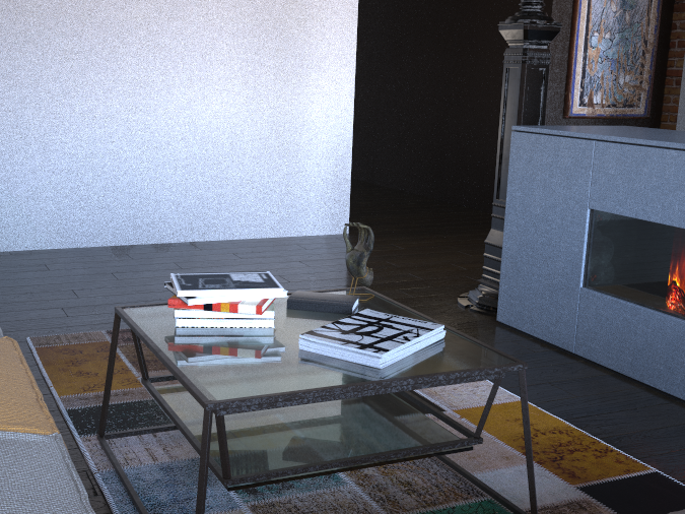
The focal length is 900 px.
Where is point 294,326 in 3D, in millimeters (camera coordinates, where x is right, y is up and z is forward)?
(-120, -175, 2256)

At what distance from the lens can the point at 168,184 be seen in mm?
5305

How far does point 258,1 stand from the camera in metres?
5.34

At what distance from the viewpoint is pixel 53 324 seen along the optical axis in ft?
11.8

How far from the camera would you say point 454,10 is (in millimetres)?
7344

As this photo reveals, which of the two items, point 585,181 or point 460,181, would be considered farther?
point 460,181

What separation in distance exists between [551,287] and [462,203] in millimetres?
3858

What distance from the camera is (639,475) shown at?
2.44m

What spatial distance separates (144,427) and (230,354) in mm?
714

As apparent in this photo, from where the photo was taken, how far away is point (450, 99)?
7463 mm

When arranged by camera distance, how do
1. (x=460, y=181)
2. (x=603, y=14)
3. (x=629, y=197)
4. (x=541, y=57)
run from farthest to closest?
(x=460, y=181), (x=603, y=14), (x=541, y=57), (x=629, y=197)

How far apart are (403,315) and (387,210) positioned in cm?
461

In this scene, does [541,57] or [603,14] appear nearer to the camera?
[541,57]

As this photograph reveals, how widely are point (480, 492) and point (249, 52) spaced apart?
3.69 metres

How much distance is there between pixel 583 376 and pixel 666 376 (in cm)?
29

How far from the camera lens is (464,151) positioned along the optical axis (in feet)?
24.0

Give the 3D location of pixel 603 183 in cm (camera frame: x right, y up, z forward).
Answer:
(93, 26, 329)

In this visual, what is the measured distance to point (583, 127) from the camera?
3.76 metres

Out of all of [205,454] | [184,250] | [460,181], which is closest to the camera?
[205,454]

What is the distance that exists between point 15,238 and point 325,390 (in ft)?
12.0

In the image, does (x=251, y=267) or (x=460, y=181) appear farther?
(x=460, y=181)

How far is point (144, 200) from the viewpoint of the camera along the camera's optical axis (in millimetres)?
5256

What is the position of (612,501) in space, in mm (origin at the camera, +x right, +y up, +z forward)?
(671, -608, 2284)
